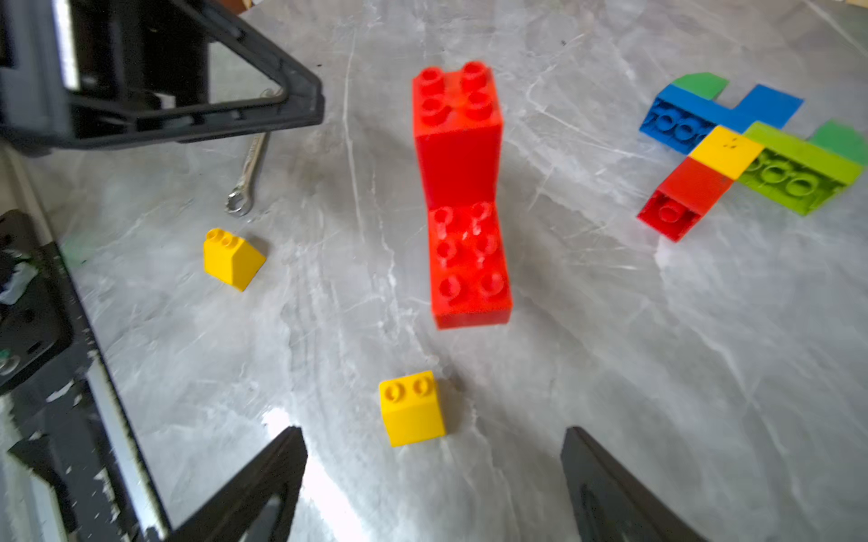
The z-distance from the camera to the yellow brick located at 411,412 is 168mm.
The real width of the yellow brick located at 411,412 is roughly 33mm.
